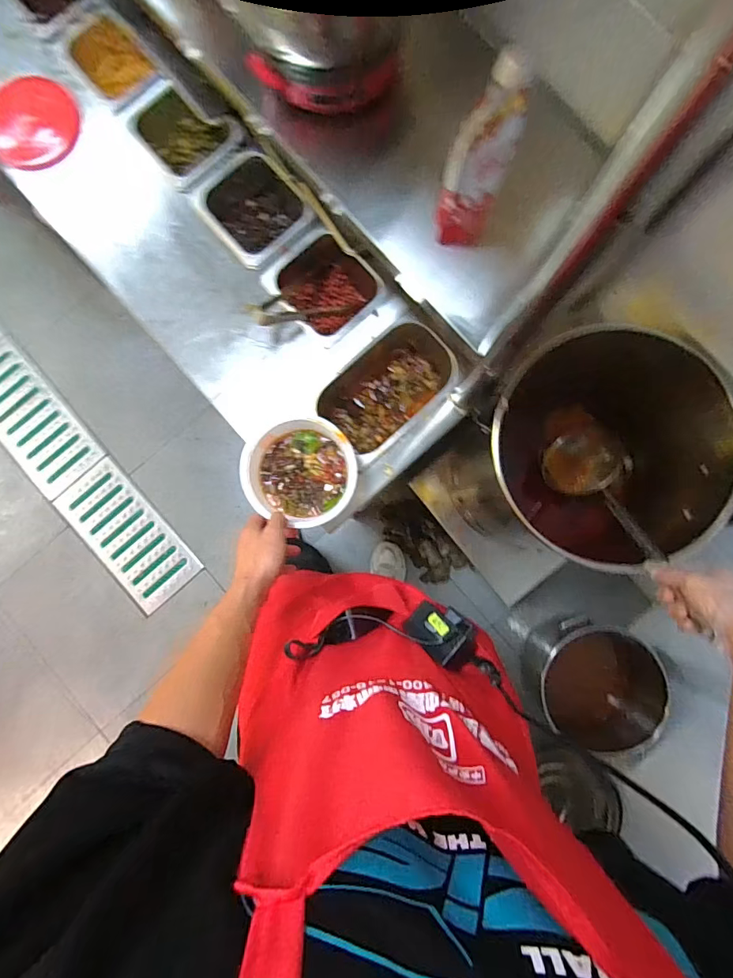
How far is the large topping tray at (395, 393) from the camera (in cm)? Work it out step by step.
Edges: (341, 432), (441, 340)
Actual size ≈ 24.1 cm
Size in pixels = √((441 − 341)² + (432 − 340)²) = 136 px
Focal length ≈ 450 px
Distance from the camera = focal length × actual size ÷ size in pixels = 450 × 24.1 ÷ 136 = 79.7 cm
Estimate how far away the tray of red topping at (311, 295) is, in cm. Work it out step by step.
Edges: (265, 326), (352, 256)
Actual size ≈ 19.8 cm
Size in pixels = √((352 − 265)² + (326 − 256)²) = 112 px
Distance from the camera = focal length × actual size ÷ size in pixels = 450 × 19.8 ÷ 112 = 79.6 cm
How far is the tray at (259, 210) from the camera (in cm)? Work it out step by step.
Edges: (215, 172), (285, 252)
Actual size ≈ 19.2 cm
Size in pixels = √((285 − 215)² + (252 − 172)²) = 106 px
Distance from the camera = focal length × actual size ÷ size in pixels = 450 × 19.2 ÷ 106 = 81.5 cm
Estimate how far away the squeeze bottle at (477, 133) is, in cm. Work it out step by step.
Edges: (520, 51), (441, 245)
Actual size ≈ 22.0 cm
Size in pixels = √((520 − 441)² + (245 − 51)²) = 209 px
Distance from the camera = focal length × actual size ÷ size in pixels = 450 × 22.0 ÷ 209 = 47.4 cm
